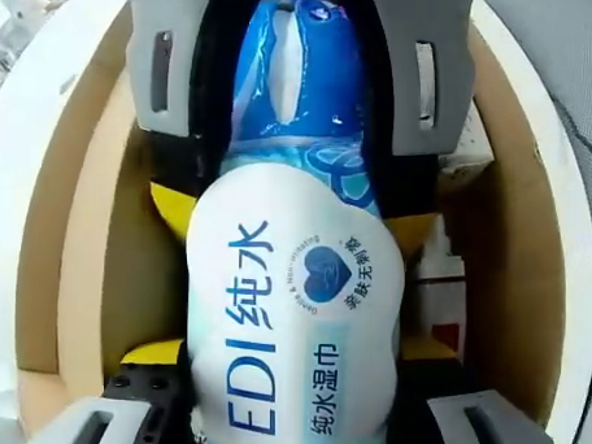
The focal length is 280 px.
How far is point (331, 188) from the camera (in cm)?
9.2
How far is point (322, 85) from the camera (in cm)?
12.3
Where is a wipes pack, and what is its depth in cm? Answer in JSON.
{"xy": [297, 275], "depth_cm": 8.1}
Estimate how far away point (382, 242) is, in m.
0.085
